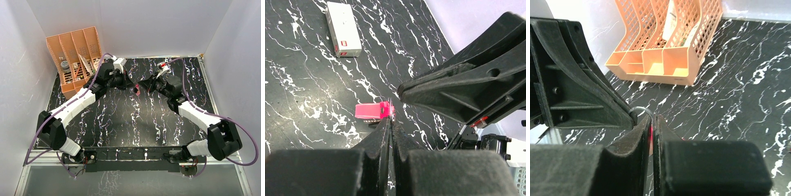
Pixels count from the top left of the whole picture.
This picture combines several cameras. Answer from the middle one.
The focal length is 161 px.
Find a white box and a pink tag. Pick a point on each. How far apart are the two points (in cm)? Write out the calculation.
White box: pixel (343, 29), depth ≈ 34.8 cm
Pink tag: pixel (371, 110), depth ≈ 18.3 cm
Offset in the image plane ≈ 18.6 cm
Depth offset = 34.8 - 18.3 = 16.5 cm
Total distance = √(offset in the image plane² + depth offset²) = √(18.6² + 16.5²) = 24.9 cm
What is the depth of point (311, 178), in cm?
3.0
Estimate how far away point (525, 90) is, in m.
0.144
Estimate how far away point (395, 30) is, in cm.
47.8
